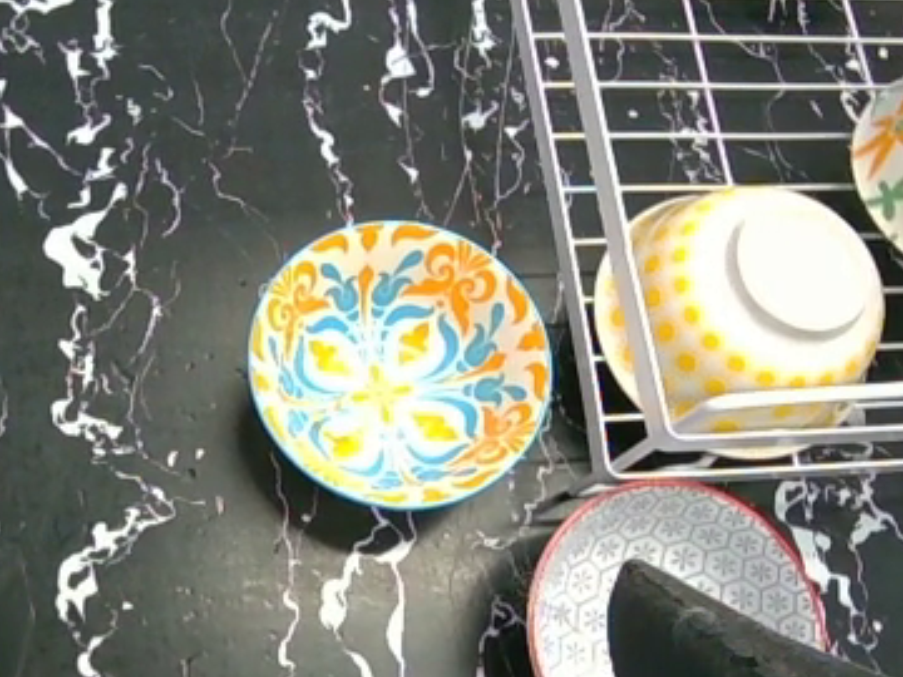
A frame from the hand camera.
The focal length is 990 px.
(1) Find the left/right offset of the orange-floral bowl at (397, 342) relative to the tips of the gripper.
Options: 3 centimeters left | 3 centimeters right
Solution: 3 centimeters right
(2) Estimate how much forward motion is left before the fingertips draw even with the orange-floral bowl at (397, 342).
Options: 24 centimeters | 71 centimeters | 41 centimeters
Solution: 24 centimeters
